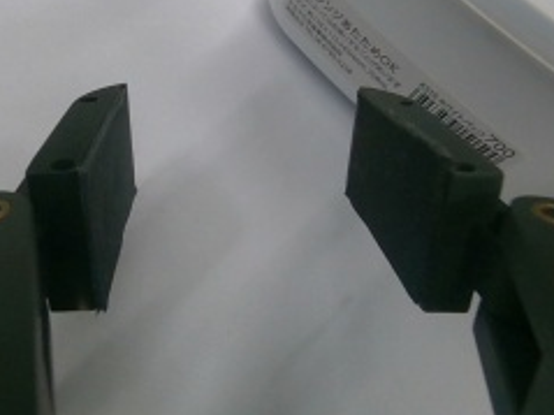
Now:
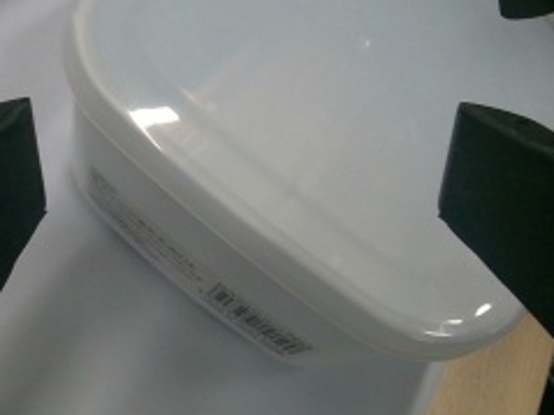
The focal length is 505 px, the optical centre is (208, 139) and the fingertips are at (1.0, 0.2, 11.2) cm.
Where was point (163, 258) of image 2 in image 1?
[359, 68]
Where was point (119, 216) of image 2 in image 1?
[318, 26]
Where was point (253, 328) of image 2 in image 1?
[452, 136]
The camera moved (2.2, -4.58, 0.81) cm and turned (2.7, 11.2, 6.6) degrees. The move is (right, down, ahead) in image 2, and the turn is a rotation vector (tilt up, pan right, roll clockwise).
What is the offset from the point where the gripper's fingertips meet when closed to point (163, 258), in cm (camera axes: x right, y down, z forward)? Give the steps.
In image 1: (359, 68)
Lens distortion: small
Corrected for the turn = (359, 68) rotated by (-2.7, -11.2, -6.6) degrees = (248, 84)
Shift in y = 84 - 258 = -174 px
Pixels from centre = 84 - 139 = -55 px
Depth = (focal length * move down - pixels from centre * move ahead) / shift = (505 * (-4.58) - (-55) * 0.81) / (-174) = (-2312.9 - (-44.55)) / (-174) = -2268.35 / (-174) = 13.0 cm
Right of the camera = (x - centre x) * depth / focal length = (163 - 208) * 13.0 / 505 = -1.2 cm
Down from the camera = (y - centre y) * depth / focal length = (258 - 139) * 13.0 / 505 = 3.1 cm
Offset = (right, down, depth) - fingertips = (-1.2, 3.1, 13.0) - (1.0, 0.2, 11.2) = (-2.2, 2.9, 1.8) cm
Is that point where the fingertips would close? no
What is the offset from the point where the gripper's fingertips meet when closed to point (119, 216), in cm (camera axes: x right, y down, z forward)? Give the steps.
In image 1: (318, 26)
Lens distortion: small
Corrected for the turn = (318, 26) rotated by (-2.7, -11.2, -6.6) degrees = (205, 47)
Shift in y = 47 - 216 = -169 px
Pixels from centre = 47 - 139 = -92 px
Depth = (focal length * move down - pixels from centre * move ahead) / shift = (505 * (-4.58) - (-92) * 0.81) / (-169) = (-2312.9 - (-74.52)) / (-169) = -2238.38 / (-169) = 13.2 cm
Right of the camera = (x - centre x) * depth / focal length = (119 - 208) * 13.2 / 505 = -2.3 cm
Down from the camera = (y - centre y) * depth / focal length = (216 - 139) * 13.2 / 505 = 2.0 cm
Offset = (right, down, depth) - fingertips = (-2.3, 2.0, 13.2) - (1.0, 0.2, 11.2) = (-3.3, 1.8, 2.0) cm
Is that point where the fingertips would close? no
